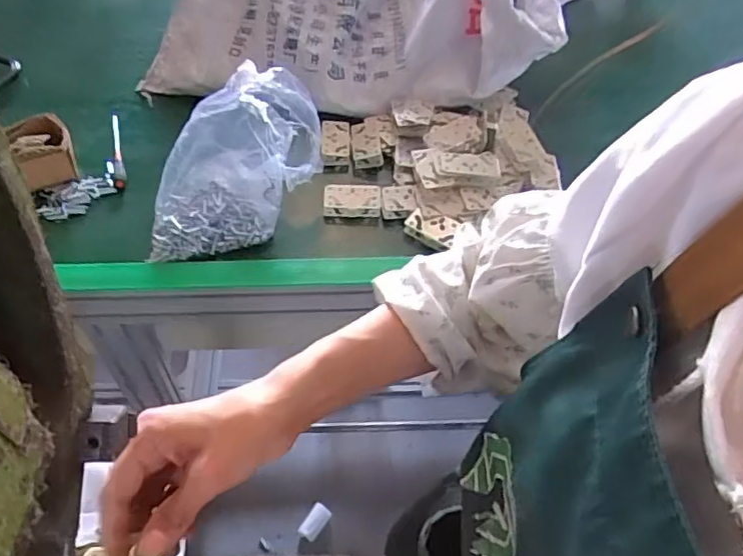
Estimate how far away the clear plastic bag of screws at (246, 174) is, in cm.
74.6
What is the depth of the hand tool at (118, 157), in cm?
90.9
